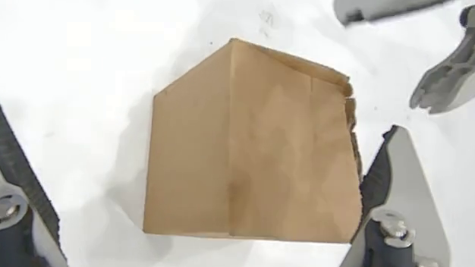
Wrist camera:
<question>How much jaw opening does the carton require? Reply in plain English.</question>
<answer>I'd put it at 10.7cm.</answer>
